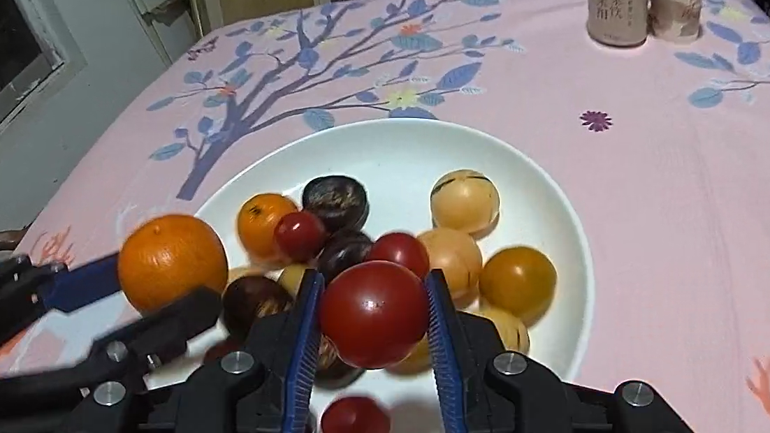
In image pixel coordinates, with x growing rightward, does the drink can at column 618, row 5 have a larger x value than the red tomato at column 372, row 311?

yes

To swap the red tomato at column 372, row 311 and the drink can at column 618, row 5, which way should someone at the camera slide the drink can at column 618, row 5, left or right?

left

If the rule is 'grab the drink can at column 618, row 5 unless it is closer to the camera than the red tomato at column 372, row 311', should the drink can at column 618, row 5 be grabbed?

yes

